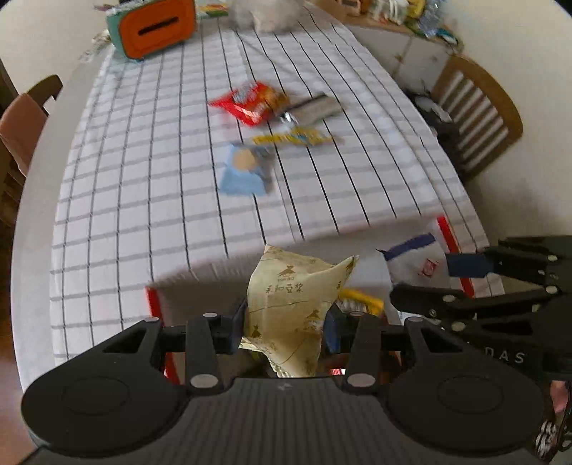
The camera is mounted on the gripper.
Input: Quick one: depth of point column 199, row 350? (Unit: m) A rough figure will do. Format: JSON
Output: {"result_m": 0.07}
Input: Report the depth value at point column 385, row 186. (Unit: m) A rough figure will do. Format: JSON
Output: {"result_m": 0.38}
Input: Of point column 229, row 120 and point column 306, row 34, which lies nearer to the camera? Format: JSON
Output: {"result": "point column 229, row 120"}
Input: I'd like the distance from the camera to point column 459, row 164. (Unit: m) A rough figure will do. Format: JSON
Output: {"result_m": 0.89}
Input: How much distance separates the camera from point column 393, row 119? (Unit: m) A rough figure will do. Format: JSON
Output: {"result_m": 0.44}
